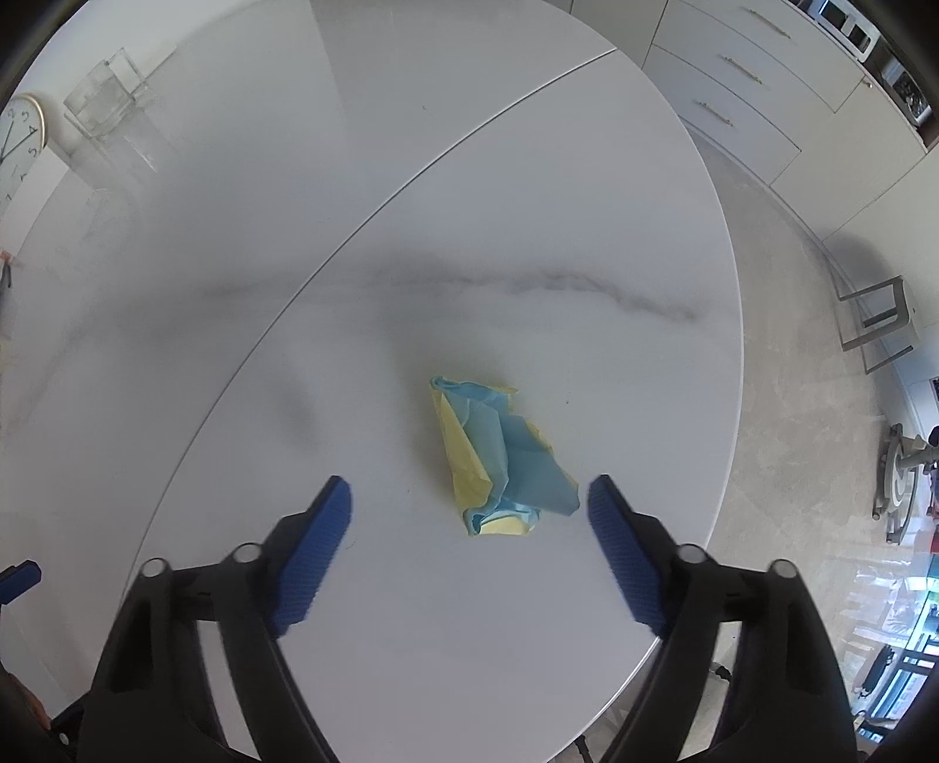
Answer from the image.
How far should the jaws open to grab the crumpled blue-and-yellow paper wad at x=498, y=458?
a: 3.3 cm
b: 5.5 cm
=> a: 3.3 cm
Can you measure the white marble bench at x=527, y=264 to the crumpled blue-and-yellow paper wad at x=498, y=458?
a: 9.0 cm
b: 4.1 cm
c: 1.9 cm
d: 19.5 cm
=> a: 9.0 cm
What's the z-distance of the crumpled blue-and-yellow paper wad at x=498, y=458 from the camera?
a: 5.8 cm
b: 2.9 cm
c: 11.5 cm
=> c: 11.5 cm
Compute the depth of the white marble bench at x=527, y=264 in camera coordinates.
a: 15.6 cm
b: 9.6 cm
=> a: 15.6 cm
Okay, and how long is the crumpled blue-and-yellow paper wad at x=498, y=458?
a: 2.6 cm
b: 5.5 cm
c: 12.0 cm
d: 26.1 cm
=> b: 5.5 cm
